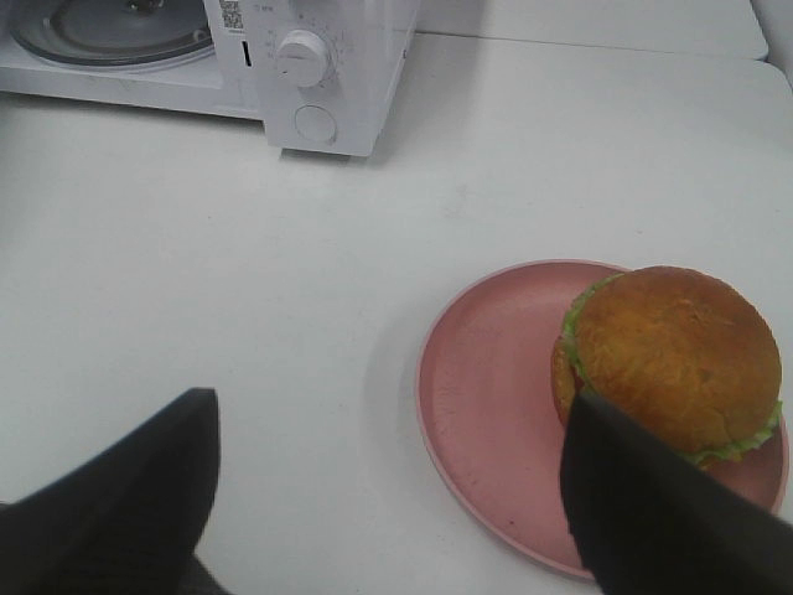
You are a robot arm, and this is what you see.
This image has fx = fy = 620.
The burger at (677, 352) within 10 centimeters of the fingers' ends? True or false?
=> false
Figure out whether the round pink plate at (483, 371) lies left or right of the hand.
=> Should be right.
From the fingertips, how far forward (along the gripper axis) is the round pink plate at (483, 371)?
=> Around 24.2 centimeters forward.
